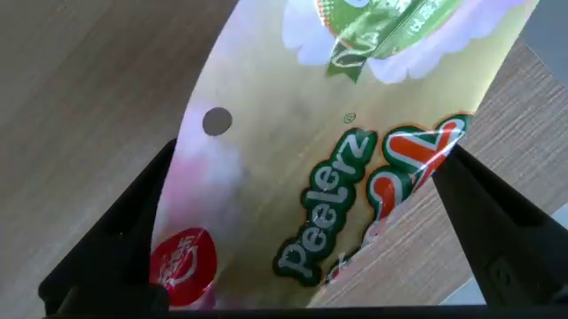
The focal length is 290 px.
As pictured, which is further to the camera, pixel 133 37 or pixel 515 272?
pixel 133 37

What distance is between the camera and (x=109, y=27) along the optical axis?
9.63 inches

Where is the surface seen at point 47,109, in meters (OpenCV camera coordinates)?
(-0.204, -0.041, 0.252)

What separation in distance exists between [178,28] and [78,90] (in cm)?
10.3

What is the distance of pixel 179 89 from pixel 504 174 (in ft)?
0.916

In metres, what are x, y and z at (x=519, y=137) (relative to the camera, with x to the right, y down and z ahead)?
(0.193, -0.015, 0.232)

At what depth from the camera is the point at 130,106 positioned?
0.819ft

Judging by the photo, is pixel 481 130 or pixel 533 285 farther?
pixel 481 130

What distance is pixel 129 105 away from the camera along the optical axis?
24.9cm

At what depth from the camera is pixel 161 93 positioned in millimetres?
248

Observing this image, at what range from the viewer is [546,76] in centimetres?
22.9

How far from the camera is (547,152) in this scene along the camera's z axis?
232mm

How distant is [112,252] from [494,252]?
100 millimetres

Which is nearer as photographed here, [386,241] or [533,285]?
[533,285]

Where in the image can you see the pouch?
(337,151)

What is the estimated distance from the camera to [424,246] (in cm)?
24.4

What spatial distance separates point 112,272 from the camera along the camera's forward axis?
0.065 meters

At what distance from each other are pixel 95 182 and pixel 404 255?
0.910ft
